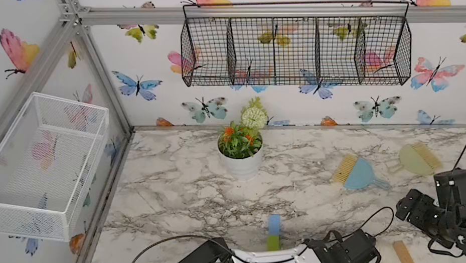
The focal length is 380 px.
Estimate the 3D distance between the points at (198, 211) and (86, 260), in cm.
31.3
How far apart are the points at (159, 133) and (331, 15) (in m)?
0.666
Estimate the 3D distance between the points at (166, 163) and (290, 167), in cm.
37.5
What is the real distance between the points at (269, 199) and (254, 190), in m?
0.056
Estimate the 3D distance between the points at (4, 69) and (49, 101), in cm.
11.8
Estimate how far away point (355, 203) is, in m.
1.050
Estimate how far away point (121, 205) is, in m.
1.057
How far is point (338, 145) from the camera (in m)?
1.190
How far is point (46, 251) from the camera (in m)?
0.854
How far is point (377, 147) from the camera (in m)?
1.187
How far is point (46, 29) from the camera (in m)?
0.900
